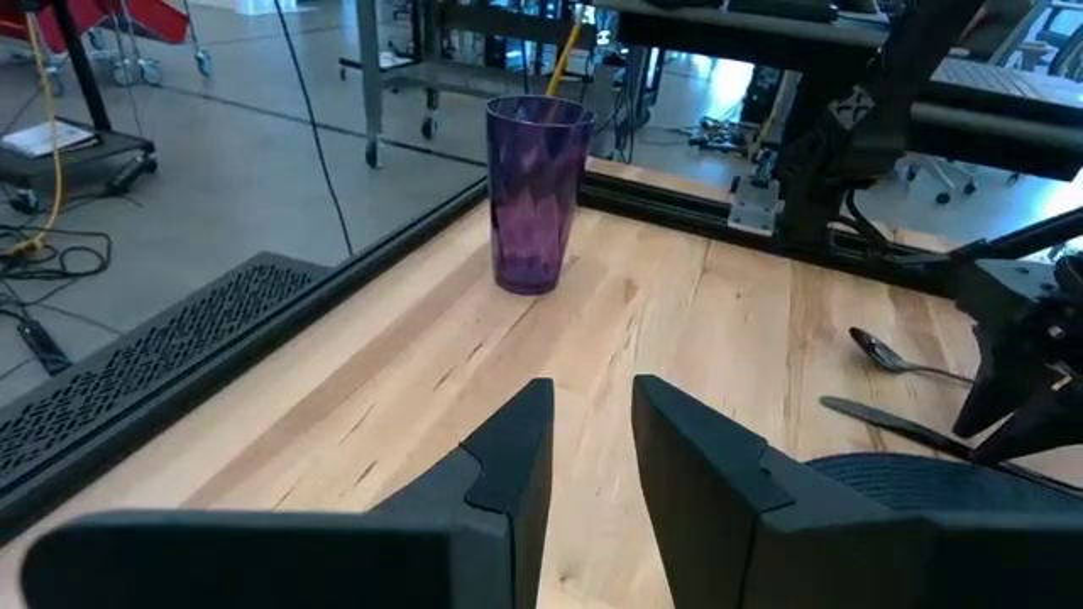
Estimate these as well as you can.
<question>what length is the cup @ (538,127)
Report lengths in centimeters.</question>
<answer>16.9</answer>
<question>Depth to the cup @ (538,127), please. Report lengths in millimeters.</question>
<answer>407</answer>
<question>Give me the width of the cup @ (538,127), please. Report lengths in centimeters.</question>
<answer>7.2</answer>
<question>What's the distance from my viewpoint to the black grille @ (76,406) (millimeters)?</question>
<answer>623</answer>
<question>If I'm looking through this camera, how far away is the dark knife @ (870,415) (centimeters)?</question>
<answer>41.0</answer>
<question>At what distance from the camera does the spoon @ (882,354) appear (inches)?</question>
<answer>18.3</answer>
